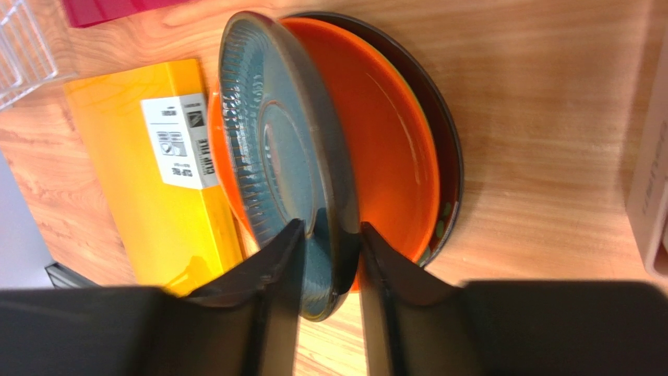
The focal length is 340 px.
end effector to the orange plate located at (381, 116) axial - 3.6 cm.
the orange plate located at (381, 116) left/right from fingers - 2.3 cm right.
